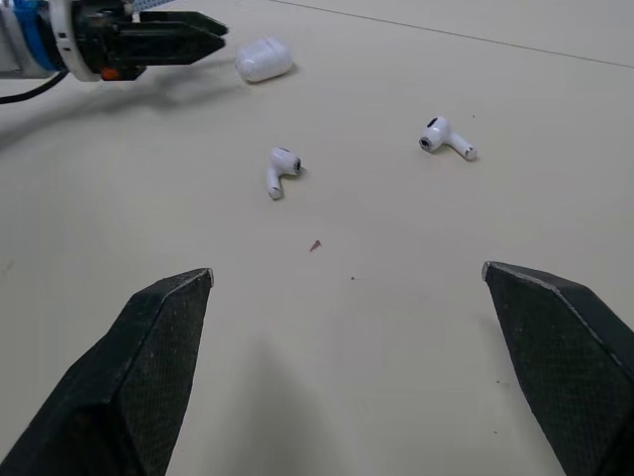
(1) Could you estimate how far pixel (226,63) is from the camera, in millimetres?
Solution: 356 mm.
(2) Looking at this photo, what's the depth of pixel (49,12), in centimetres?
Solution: 27.4 cm.
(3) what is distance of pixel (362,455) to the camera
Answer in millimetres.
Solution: 104 mm.
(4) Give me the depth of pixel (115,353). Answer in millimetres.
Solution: 63 mm.
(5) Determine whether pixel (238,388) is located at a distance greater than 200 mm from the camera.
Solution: No.
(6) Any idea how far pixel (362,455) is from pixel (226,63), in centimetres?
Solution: 34.6 cm.
